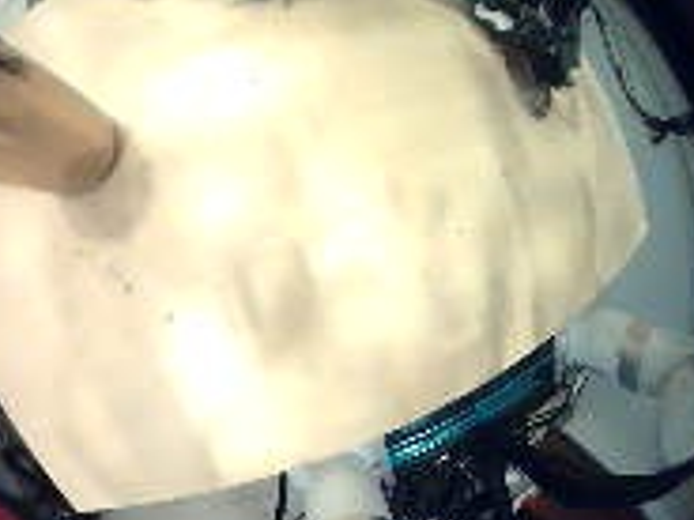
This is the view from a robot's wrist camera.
1. Is the surface at (443,273) at less than 10cm from the camera?
No.
2. Compute the depth of the surface at (299,280) in camera coordinates. (in cm)
Approximately 27.2cm.
3. Roughly how far is the surface at (443,273) from the surface at (148,276) in the actual scene in cm?
~30.3cm
4. Find the real distance, not the image one, between the surface at (122,190) and the surface at (299,280). (in cm)
It comes to 20.1cm.
